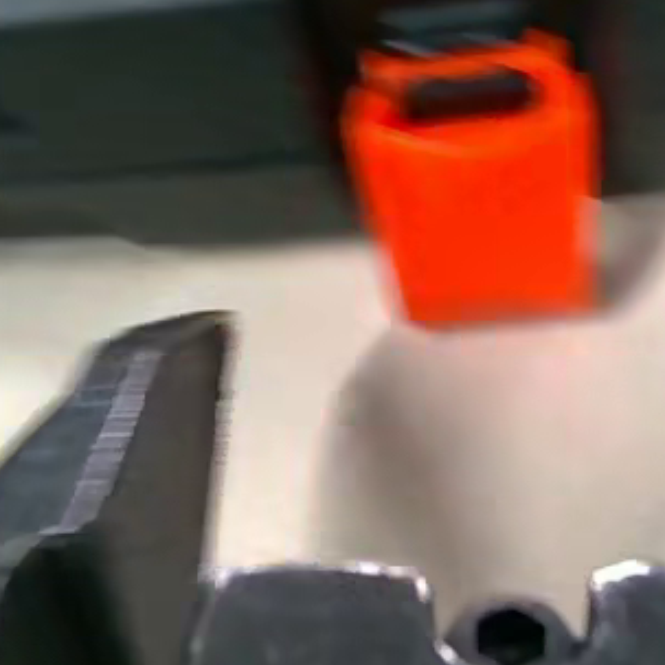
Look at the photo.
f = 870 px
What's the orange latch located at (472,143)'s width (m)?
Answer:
Looks like 0.030 meters.
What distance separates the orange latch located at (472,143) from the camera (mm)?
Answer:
102 millimeters, roughly.
